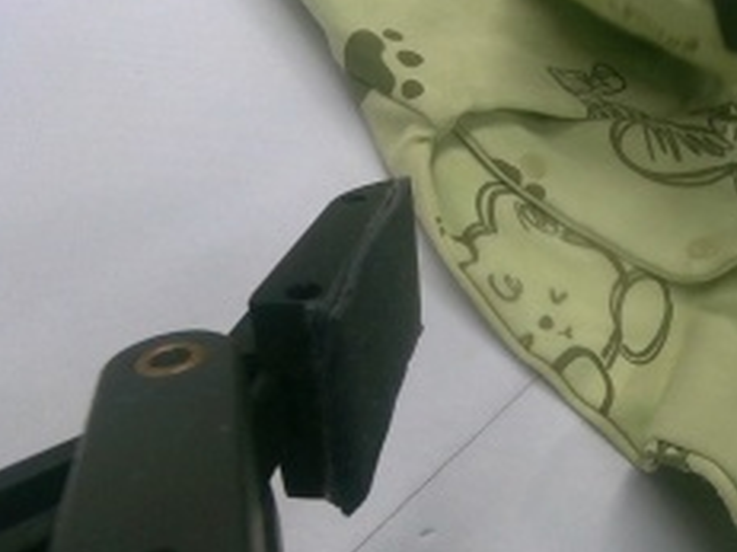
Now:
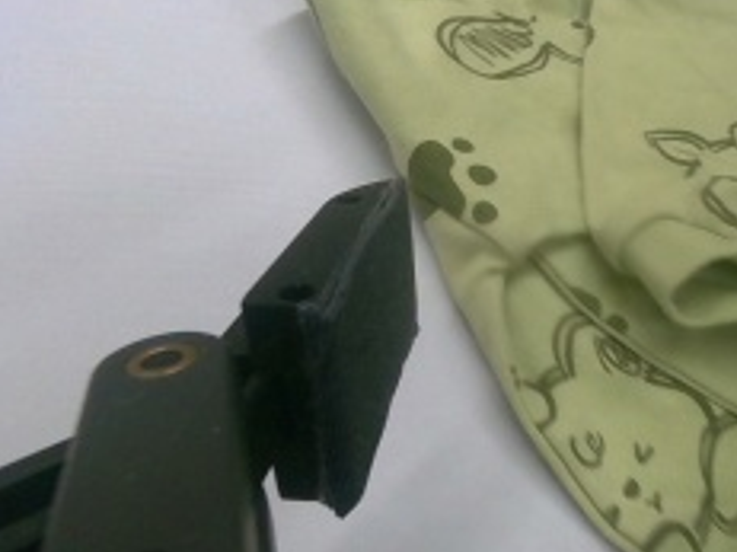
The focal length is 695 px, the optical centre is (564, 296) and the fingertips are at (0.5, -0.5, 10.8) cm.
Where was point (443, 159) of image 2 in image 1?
[374, 45]
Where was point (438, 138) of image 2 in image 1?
[370, 28]
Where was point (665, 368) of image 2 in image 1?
[581, 231]
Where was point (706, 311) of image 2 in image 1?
[623, 188]
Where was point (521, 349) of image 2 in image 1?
[447, 207]
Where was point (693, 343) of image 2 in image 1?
[607, 211]
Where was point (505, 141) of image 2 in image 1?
[434, 36]
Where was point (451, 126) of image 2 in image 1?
[383, 19]
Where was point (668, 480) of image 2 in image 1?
[580, 318]
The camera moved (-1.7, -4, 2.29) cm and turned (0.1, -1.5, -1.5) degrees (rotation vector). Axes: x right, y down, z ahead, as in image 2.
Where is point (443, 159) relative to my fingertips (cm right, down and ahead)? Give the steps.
In image 1: (374, 45)
Lens distortion: small
With the camera's turn undone = (374, 45) rotated by (-0.1, 1.5, 1.5) degrees = (400, 43)
Disparity in y = 43 − 159 = -116 px
Pixels from centre = 43 − 296 = -253 px
Depth = (focal length × move down − pixels from centre × move ahead) / disparity = (695 × (-4) − (-253) × 2.29) / (-116) = (-2780 − (-579.37)) / (-116) = -2200.63 / (-116) = 19.0 cm
Right of the camera = (x − centre x) × depth / focal length = (443 − 564) × 19.0 / 695 = -3.3 cm
Down from the camera = (y − centre y) × depth / focal length = (159 − 296) × 19.0 / 695 = -3.7 cm
Offset = (right, down, depth) − fingertips = (-3.3, -3.7, 19.0) − (0.5, -0.5, 10.8) = (-3.8, -3.2, 8.2) cm
If I closed now, would that point be between the fingertips? no
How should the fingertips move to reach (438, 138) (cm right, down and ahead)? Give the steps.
In image 1: (370, 28)
Lens distortion: small
With the camera's turn undone = (370, 28) rotated by (-0.1, 1.5, 1.5) degrees = (397, 26)
Disparity in y = 26 − 138 = -112 px
Pixels from centre = 26 − 296 = -270 px
Depth = (focal length × move down − pixels from centre × move ahead) / disparity = (695 × (-4) − (-270) × 2.29) / (-112) = (-2780 − (-618.3)) / (-112) = -2161.7 / (-112) = 19.3 cm
Right of the camera = (x − centre x) × depth / focal length = (438 − 564) × 19.3 / 695 = -3.5 cm
Down from the camera = (y − centre y) × depth / focal length = (138 − 296) × 19.3 / 695 = -4.4 cm
Offset = (right, down, depth) − fingertips = (-3.5, -4.4, 19.3) − (0.5, -0.5, 10.8) = (-4.0, -3.9, 8.5) cm
If I closed now, would that point be between the fingertips? no
